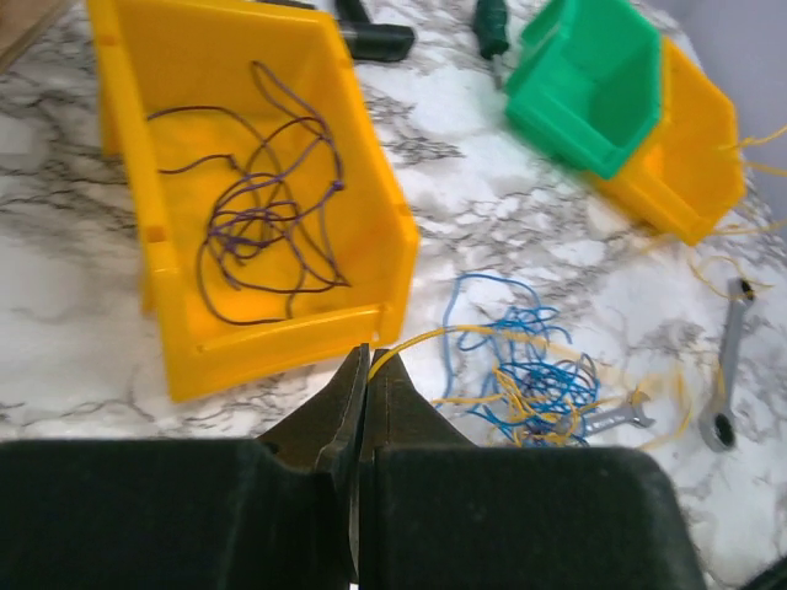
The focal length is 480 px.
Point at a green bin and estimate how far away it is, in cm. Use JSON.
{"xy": [583, 89], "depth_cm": 52.5}
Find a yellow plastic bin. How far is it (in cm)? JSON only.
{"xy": [170, 54], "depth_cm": 23.9}
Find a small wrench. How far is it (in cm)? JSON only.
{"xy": [717, 420], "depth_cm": 43.1}
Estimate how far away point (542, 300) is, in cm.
38.1
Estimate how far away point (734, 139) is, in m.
0.493
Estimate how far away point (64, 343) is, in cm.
21.7
